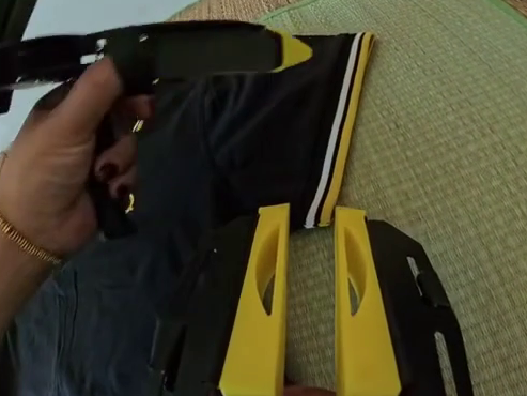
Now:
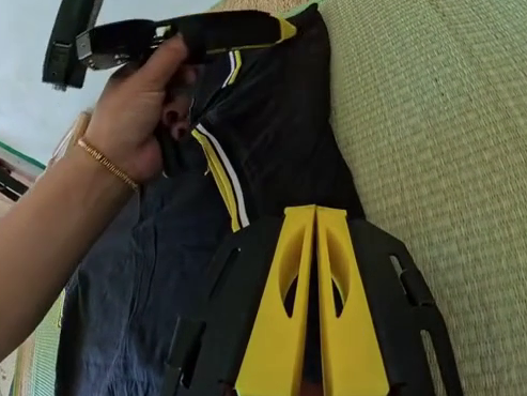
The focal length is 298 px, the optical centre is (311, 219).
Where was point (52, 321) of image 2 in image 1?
out of view
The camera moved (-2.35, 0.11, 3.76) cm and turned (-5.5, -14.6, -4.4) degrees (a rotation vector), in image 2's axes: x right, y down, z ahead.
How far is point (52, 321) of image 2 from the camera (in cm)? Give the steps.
In image 1: out of view, so can't triangulate
Depth ≈ 47.3 cm
